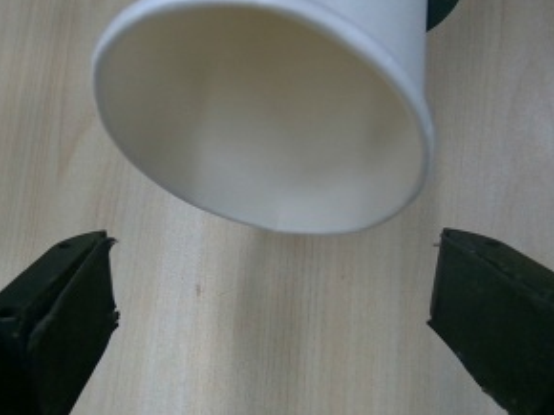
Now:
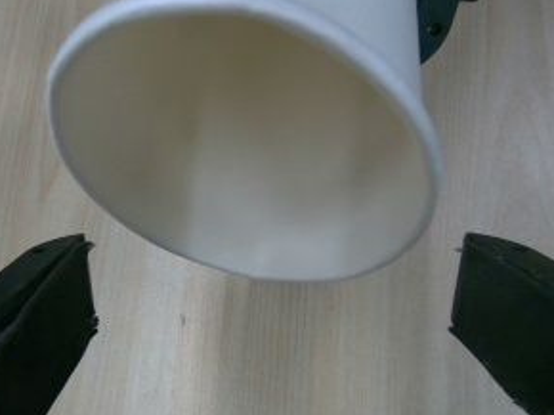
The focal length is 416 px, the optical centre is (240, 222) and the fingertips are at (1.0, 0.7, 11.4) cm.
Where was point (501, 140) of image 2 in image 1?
[514, 111]
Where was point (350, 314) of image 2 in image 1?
[361, 283]
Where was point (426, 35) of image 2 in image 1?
out of view
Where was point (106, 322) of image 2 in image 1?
[124, 293]
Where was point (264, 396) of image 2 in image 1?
[277, 362]
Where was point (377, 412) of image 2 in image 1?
[387, 377]
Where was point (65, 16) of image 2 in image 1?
out of view
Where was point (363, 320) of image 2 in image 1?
[375, 289]
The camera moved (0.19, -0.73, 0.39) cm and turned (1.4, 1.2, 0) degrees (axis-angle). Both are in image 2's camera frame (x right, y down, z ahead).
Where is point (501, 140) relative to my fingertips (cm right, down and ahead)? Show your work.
Same point in image 1: (514, 111)
Lens distortion: small
Without the rotation = (514, 111) rotated by (-1.4, -1.2, 0) degrees = (500, 123)
Parallax in y = 123 - 140 = -17 px
Pixels from centre = 123 - 222 = -99 px
Depth = (focal length * move down - pixels from centre * move ahead) / parallax = (416 * (-0.73) - (-99) * 0.39) / (-17) = (-303.68 - (-38.61)) / (-17) = -265.07 / (-17) = 15.6 cm
Right of the camera = (x - centre x) * depth / focal length = (501 - 240) * 15.6 / 416 = 9.8 cm
Down from the camera = (y - centre y) * depth / focal length = (140 - 222) * 15.6 / 416 = -3.1 cm
From the fingertips = (right, down, depth) - fingertips = (9.8, -3.1, 15.6) - (1.0, 0.7, 11.4) = (8.8, -3.8, 4.2) cm
Would closing now pinch that exact spot? no
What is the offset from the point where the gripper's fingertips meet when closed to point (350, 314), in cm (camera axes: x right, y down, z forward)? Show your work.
Same point in image 1: (361, 283)
Lens distortion: small
Without the rotation = (361, 283) rotated by (-1.4, -1.2, 0) degrees = (352, 293)
Parallax in y = 293 - 314 = -21 px
Pixels from centre = 293 - 222 = 71 px
Depth = (focal length * move down - pixels from centre * move ahead) / parallax = (416 * (-0.73) - 71 * 0.39) / (-21) = (-303.68 - 27.69) / (-21) = -331.37 / (-21) = 15.8 cm
Right of the camera = (x - centre x) * depth / focal length = (350 - 240) * 15.8 / 416 = 4.2 cm
Down from the camera = (y - centre y) * depth / focal length = (314 - 222) * 15.8 / 416 = 3.5 cm
From the fingertips = (right, down, depth) - fingertips = (4.2, 3.5, 15.8) - (1.0, 0.7, 11.4) = (3.2, 2.8, 4.4) cm
Would closing now pinch that exact spot? no
